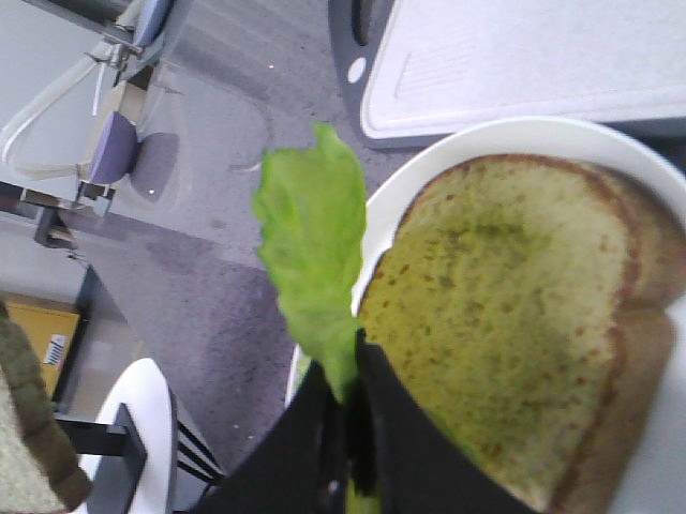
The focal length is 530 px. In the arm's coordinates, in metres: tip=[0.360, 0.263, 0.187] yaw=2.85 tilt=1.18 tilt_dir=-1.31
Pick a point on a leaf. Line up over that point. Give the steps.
Leaf: at (310, 236)
Going straight down, the gripper lands at: (506, 420)
Gap right in the image: about 0.017 m (measured parallel to the ground, though from here the point appears left of the landing spot)
Gap up in the image: about 0.022 m
Image right, in the arm's axes = (cos(yaw), sin(yaw)) = (cos(2.85), sin(2.85)) = (-0.958, 0.287)
Image up, in the arm's axes = (-sin(yaw), cos(yaw)) = (-0.287, -0.958)
Move = gap right * image right + gap up * image up = 0.017 * (-0.958, 0.287) + 0.022 * (-0.287, -0.958) = (-0.023, -0.016) m
New position = tip + move = (0.360, 0.263) + (-0.023, -0.016) = (0.337, 0.247) m
Length of the move = sqrt((-0.023)^2 + (-0.016)^2) = 0.028 m
Already lined up (within 0.02 m)? 0.028 >= 0.02, so no
